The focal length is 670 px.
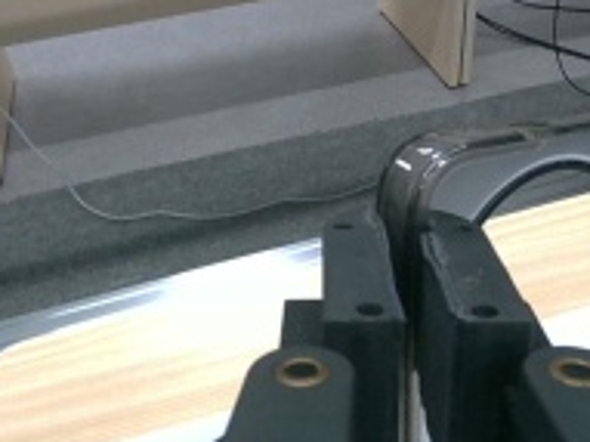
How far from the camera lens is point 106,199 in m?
1.563

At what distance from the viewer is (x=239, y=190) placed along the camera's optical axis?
1527 mm

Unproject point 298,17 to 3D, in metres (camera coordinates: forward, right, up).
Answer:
(2.172, 0.013, 0.659)

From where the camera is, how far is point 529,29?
195.3cm

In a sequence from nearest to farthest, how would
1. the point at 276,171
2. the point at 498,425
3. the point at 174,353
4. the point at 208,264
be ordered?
the point at 498,425
the point at 174,353
the point at 208,264
the point at 276,171

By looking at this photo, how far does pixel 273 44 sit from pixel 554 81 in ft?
2.731

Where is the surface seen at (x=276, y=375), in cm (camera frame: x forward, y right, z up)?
(7.1, -0.2, -1.6)

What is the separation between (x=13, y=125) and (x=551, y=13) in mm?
1595

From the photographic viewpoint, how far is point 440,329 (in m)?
0.083

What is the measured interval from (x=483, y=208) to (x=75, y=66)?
2129mm

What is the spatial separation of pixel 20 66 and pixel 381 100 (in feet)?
3.719

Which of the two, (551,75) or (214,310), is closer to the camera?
(214,310)

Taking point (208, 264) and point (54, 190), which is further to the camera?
point (54, 190)

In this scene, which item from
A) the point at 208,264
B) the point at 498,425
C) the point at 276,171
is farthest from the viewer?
the point at 276,171

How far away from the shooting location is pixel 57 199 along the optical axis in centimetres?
158.3

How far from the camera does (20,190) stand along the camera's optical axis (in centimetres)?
162.6

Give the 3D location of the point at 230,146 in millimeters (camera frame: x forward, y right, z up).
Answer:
(1666, -157, 182)

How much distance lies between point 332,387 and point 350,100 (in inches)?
68.39

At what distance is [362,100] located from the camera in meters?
1.760

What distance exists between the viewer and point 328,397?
0.067 metres

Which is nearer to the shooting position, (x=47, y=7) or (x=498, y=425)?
(x=498, y=425)

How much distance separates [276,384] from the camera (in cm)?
7.0

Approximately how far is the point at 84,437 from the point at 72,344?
65 mm
